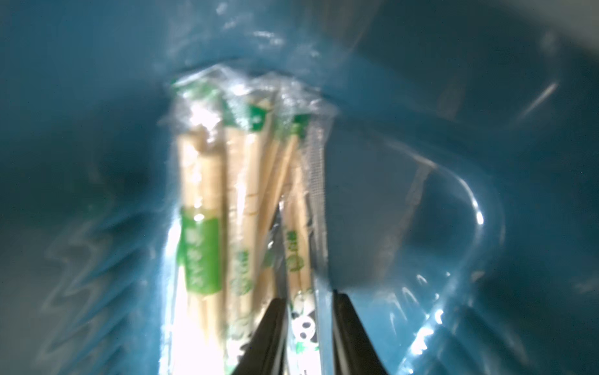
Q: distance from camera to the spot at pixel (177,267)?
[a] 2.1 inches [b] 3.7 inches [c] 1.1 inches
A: [b]
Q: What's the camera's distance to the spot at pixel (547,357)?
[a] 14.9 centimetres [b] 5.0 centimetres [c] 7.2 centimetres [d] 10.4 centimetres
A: [c]
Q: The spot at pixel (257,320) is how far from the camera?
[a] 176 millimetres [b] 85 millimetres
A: [b]
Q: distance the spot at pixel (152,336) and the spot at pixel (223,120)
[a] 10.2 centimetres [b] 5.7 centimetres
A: [a]
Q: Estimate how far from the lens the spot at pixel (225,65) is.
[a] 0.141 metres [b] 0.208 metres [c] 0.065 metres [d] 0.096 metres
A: [c]
